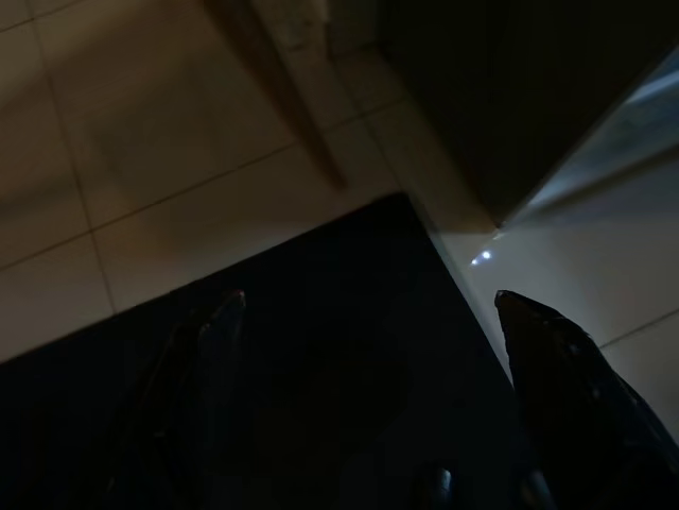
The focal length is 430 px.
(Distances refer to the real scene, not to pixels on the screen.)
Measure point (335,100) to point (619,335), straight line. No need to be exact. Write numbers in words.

Twenty-five inches.

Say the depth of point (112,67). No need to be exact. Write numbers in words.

Thirty-four inches.

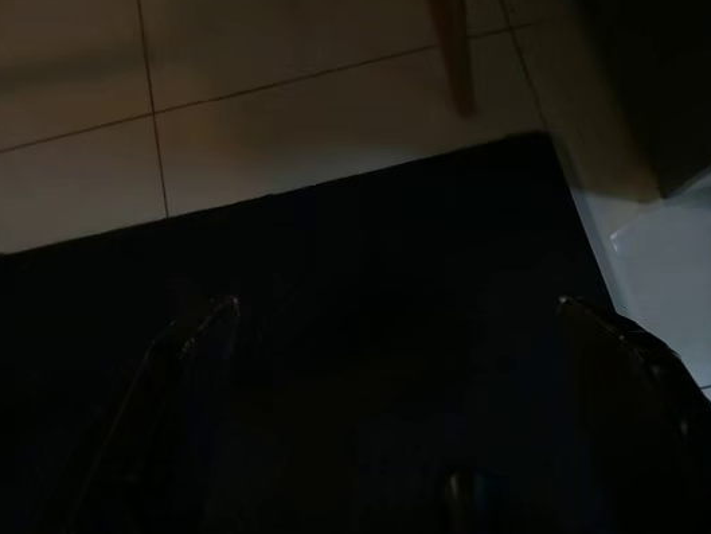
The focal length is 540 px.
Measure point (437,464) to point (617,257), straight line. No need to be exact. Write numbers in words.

Thirteen inches.

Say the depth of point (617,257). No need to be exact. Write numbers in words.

Twenty-six inches.

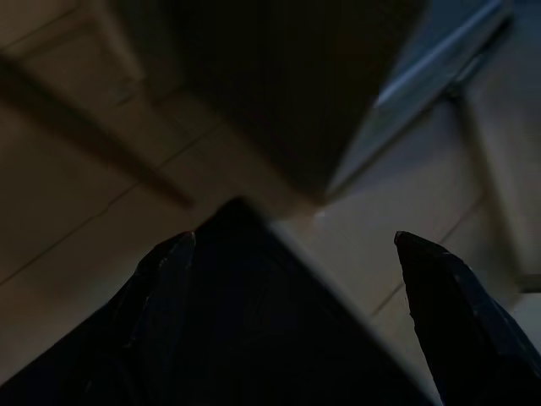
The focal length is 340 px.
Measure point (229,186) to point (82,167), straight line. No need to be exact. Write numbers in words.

Fourteen inches.

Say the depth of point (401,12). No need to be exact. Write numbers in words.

Nine inches.

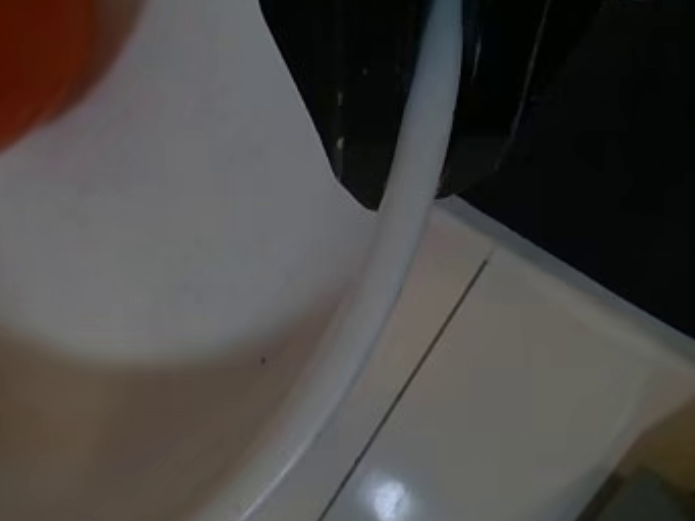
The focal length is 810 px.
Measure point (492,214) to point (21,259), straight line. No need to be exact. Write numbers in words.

Nineteen inches.

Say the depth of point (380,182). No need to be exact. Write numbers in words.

Three inches.

